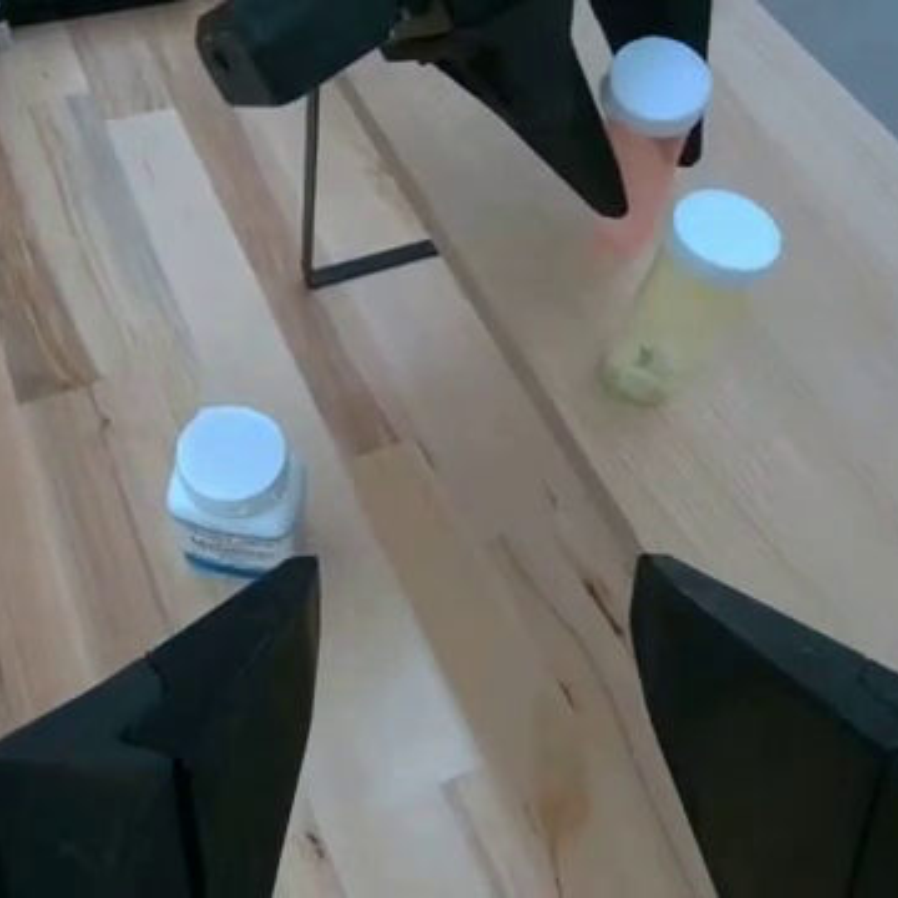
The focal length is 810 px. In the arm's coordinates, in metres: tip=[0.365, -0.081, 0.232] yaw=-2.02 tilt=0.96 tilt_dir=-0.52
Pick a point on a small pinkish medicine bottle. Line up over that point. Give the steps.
Small pinkish medicine bottle: at (657, 78)
Where the gripper would land: (381, 863)
Gap right in the image ≈ 0.055 m
Gap up in the image ≈ 0.158 m
Image right, in the arm's axes = (cos(yaw), sin(yaw)) = (cos(-2.02), sin(-2.02)) = (-0.434, -0.901)
Image up, in the arm's axes = (-sin(yaw), cos(yaw)) = (0.901, -0.434)
Move = gap right * image right + gap up * image up = 0.055 * (-0.434, -0.901) + 0.158 * (0.901, -0.434) = (0.118, -0.118) m
New position = tip + move = (0.365, -0.081) + (0.118, -0.118) = (0.483, -0.199) m
Length of the move = sqrt(0.118^2 + (-0.118)^2) = 0.167 m
Lined up already (within 0.02 m)? 0.167 >= 0.02, so no
